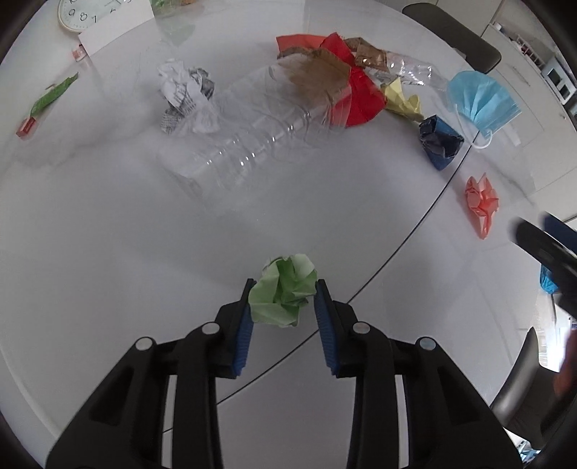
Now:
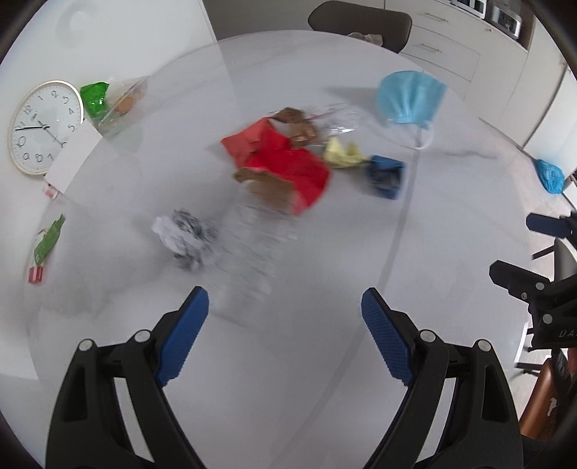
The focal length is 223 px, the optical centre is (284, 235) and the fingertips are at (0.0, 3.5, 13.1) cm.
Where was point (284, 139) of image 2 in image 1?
[349, 53]
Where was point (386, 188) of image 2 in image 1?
[435, 152]
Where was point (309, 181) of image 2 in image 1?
[357, 102]
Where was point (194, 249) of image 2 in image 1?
[192, 106]
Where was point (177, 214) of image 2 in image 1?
[194, 69]
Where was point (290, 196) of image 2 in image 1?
[338, 86]
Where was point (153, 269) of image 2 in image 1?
[134, 129]
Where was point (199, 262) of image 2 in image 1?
[189, 124]
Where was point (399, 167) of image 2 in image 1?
[457, 140]
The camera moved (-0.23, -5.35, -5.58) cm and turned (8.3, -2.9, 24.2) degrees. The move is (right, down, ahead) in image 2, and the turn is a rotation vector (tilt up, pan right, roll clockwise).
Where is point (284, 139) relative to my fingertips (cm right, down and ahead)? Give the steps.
Same point in image 1: (349, 53)
Lens distortion: too large to triangulate
Estimated depth ≈ 23.0 cm
Right of the camera ≈ 0.0 cm
Down from the camera ≈ -10.6 cm
Offset = (right, down, depth) − fingertips = (0.0, -10.6, 23.0) − (0.0, 3.5, 13.1) = (0.0, -14.1, 9.9) cm
Between the fingers? no
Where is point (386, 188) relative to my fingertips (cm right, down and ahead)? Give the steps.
Same point in image 1: (435, 152)
Lens distortion: too large to triangulate
Estimated depth ≈ 21.9 cm
Right of the camera ≈ 11.0 cm
Down from the camera ≈ -5.1 cm
Offset = (right, down, depth) − fingertips = (11.0, -5.1, 21.9) − (0.0, 3.5, 13.1) = (11.0, -8.6, 8.8) cm
Between the fingers? no
